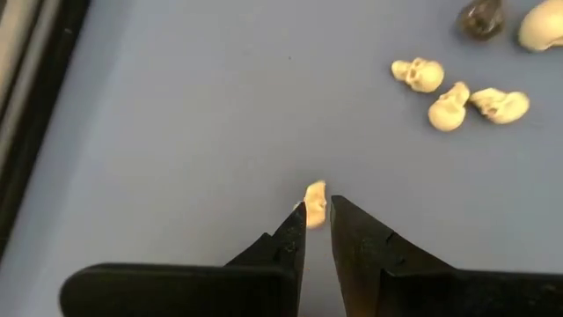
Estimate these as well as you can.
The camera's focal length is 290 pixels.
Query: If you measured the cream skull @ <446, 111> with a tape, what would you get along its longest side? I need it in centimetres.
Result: 2.3
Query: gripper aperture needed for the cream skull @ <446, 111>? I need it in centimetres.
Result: 1.6
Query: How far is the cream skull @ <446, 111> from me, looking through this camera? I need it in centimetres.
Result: 13.8
